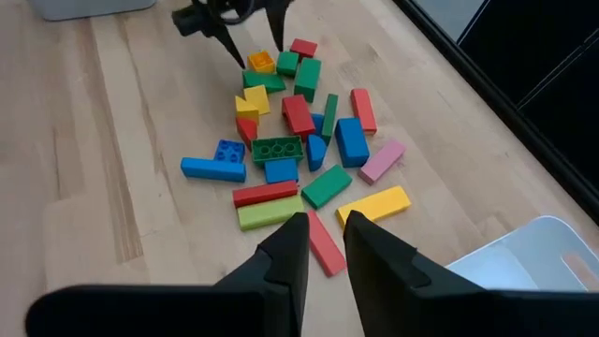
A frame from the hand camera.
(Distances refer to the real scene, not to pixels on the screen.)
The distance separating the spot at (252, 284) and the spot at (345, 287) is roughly 11.8 in.
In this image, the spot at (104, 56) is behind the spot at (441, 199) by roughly 2.6 in.
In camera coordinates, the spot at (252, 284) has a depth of 2.3 in.
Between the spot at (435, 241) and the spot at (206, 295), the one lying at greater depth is the spot at (435, 241).
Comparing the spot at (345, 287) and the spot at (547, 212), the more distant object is the spot at (547, 212).
